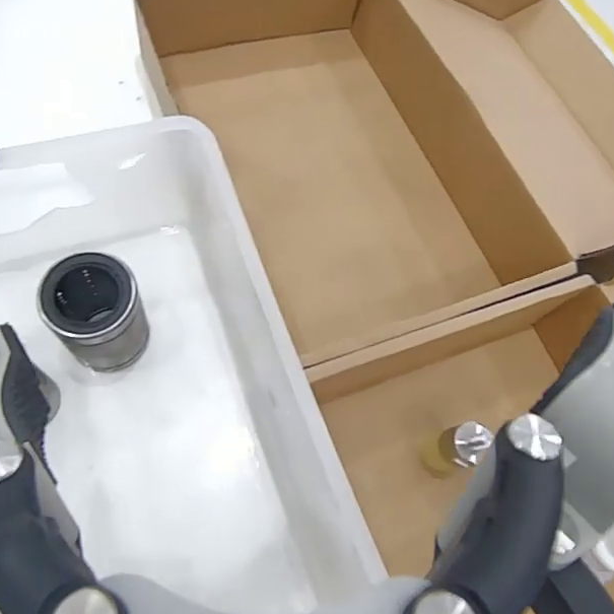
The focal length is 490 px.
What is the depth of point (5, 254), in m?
0.318
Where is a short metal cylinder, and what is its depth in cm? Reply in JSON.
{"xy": [88, 300], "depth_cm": 27.8}
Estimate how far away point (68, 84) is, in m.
0.399
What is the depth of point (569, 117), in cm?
47.4
